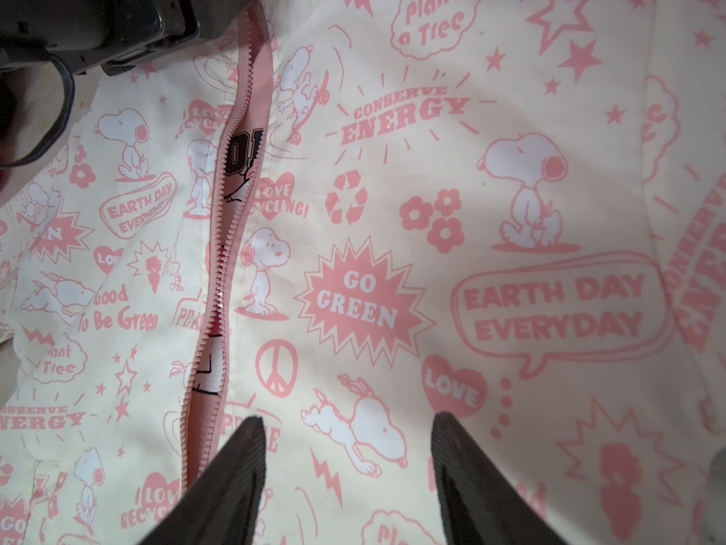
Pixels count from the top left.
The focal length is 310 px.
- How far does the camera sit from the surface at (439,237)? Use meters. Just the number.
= 0.151
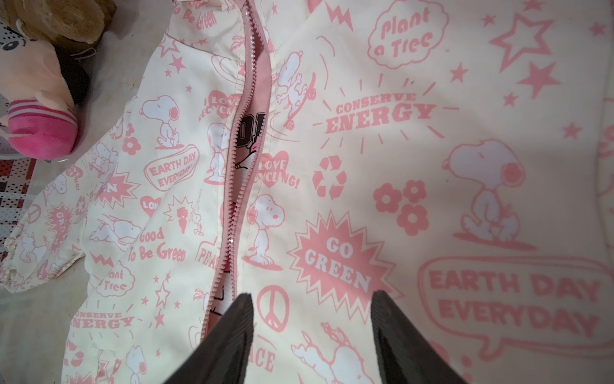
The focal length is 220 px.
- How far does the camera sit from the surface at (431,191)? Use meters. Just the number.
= 0.124
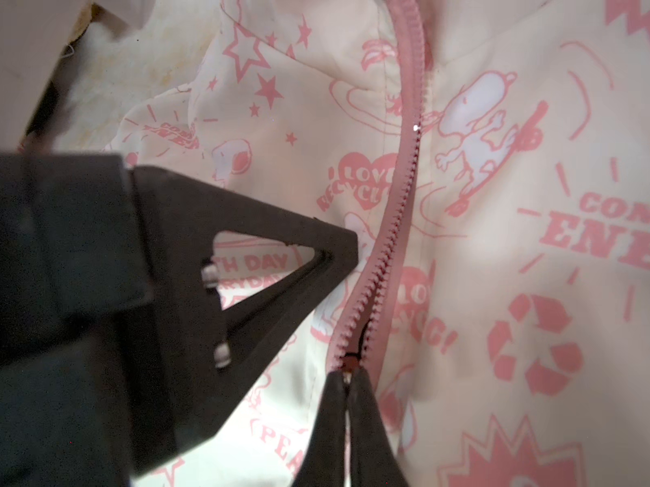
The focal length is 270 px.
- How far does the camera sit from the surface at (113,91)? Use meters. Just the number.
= 0.280
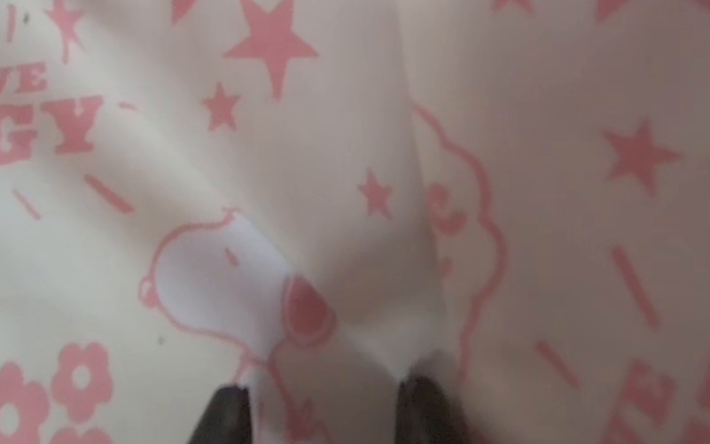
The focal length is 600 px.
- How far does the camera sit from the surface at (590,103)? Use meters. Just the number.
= 0.081
